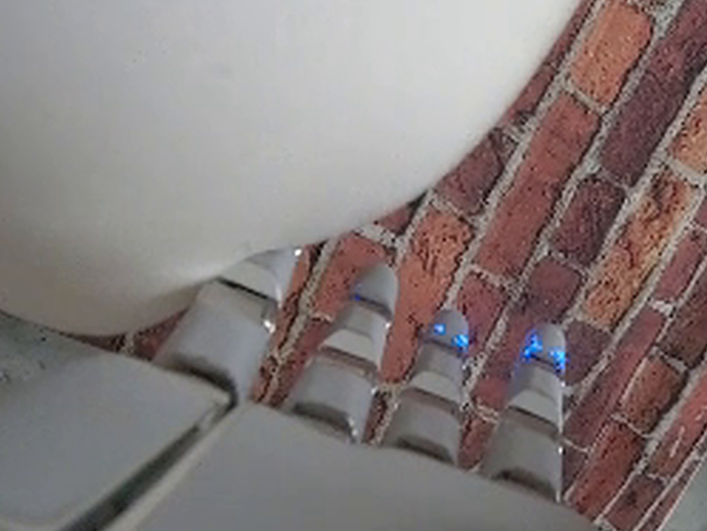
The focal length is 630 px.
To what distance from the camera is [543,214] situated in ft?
2.105

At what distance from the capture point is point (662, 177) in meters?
0.632

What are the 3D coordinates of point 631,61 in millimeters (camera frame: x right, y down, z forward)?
(275, -186, 589)

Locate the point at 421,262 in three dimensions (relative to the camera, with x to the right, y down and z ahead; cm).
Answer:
(7.5, -0.2, 65.2)

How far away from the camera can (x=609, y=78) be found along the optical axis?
59.4 centimetres

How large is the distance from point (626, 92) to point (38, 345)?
62.2 centimetres

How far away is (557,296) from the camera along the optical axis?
675mm

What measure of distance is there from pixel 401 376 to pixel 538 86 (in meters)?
0.315

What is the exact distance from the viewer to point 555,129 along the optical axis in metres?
0.610

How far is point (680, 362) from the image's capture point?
711mm

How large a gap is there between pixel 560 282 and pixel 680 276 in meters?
0.149

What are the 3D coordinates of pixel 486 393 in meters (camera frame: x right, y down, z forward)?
(0.158, 0.137, 0.711)

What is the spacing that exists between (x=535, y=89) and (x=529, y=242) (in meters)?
0.146

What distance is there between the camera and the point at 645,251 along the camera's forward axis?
0.661 meters

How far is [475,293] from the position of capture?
66.8 cm

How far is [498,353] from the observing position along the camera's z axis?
0.695 meters
